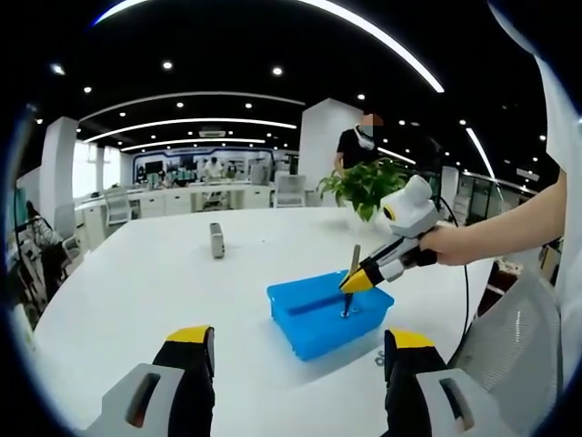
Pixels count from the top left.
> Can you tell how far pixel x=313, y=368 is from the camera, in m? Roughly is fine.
0.20m
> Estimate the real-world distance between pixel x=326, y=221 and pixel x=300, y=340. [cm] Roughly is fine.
78cm
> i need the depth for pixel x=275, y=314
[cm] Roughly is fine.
27cm
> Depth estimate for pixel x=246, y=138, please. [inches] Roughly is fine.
188in
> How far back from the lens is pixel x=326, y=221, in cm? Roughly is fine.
94cm
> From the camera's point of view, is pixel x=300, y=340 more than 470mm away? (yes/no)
No
